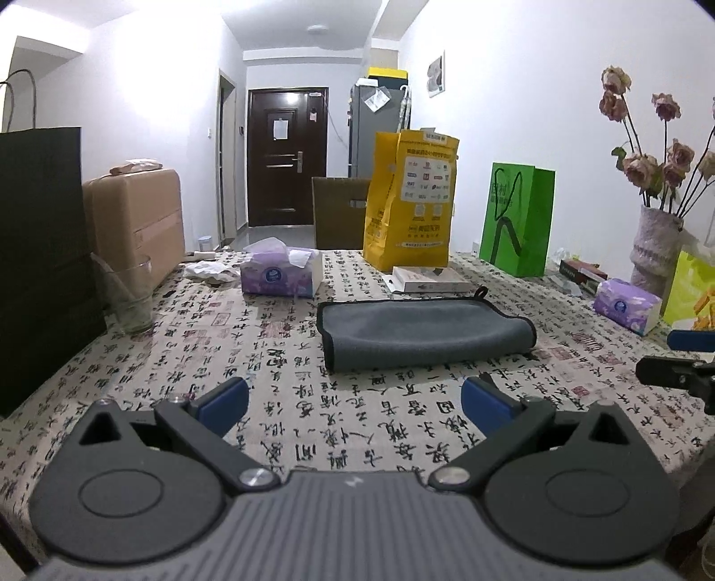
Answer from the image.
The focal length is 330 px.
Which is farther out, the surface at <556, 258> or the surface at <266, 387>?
the surface at <556, 258>
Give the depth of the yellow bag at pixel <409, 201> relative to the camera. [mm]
approximately 657 mm
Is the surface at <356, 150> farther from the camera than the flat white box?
yes
